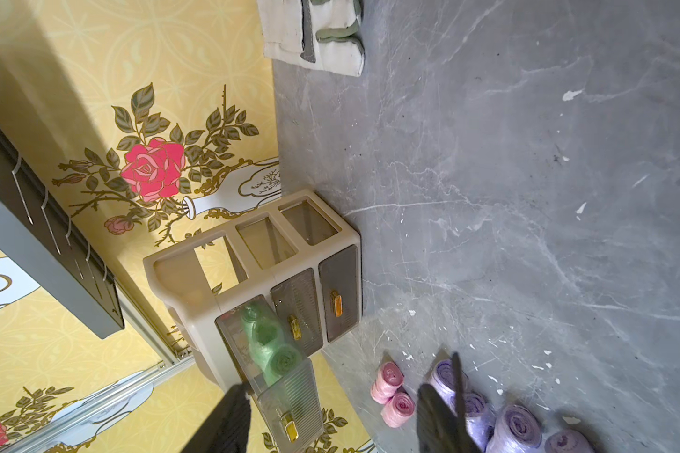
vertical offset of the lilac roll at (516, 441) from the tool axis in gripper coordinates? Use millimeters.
down 212
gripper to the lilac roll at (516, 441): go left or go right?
right
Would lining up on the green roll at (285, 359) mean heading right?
nope
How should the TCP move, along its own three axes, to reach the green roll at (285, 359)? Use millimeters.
left 46, down 197 and forward 187
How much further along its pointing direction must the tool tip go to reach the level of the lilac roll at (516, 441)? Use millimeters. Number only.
115
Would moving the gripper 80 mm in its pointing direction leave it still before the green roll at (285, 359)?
yep
